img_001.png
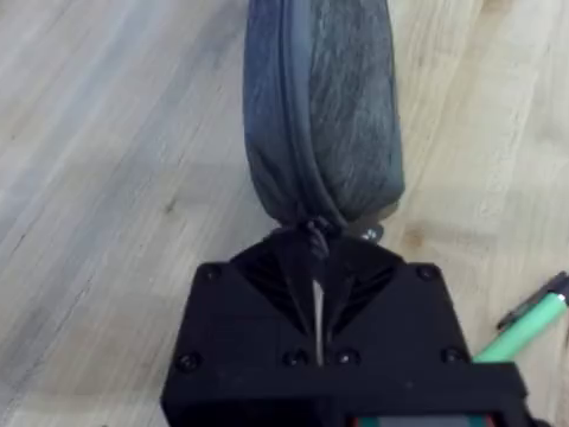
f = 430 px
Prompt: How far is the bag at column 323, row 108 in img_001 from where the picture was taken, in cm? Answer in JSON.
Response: {"answer_cm": 16.2}

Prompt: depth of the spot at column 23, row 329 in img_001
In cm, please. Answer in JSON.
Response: {"answer_cm": 21.8}

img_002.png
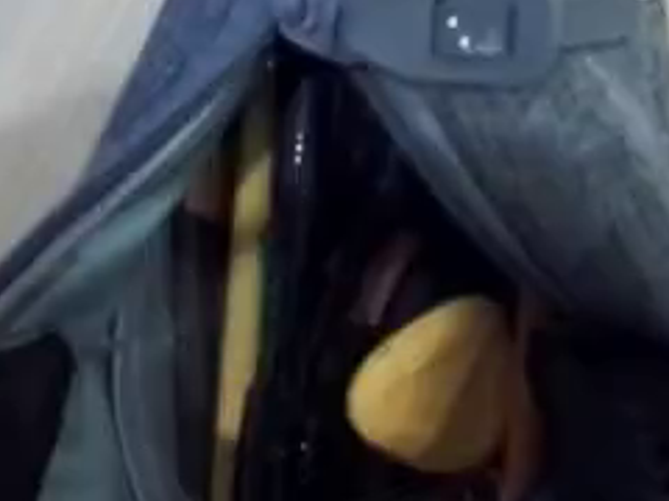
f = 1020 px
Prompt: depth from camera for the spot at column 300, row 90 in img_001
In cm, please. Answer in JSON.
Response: {"answer_cm": 15.6}

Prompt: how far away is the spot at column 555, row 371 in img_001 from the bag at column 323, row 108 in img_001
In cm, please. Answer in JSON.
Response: {"answer_cm": 16.4}

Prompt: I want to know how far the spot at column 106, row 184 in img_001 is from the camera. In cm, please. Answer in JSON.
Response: {"answer_cm": 24.2}

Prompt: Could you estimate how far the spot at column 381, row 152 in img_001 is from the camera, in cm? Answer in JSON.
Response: {"answer_cm": 19.0}

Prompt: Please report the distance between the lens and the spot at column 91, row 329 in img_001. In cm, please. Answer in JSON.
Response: {"answer_cm": 21.6}

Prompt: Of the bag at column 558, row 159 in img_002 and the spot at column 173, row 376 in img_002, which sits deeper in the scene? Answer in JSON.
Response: {"answer": "spot at column 173, row 376 in img_002"}

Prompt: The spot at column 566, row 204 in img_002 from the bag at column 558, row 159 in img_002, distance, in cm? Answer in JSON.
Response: {"answer_cm": 0.8}

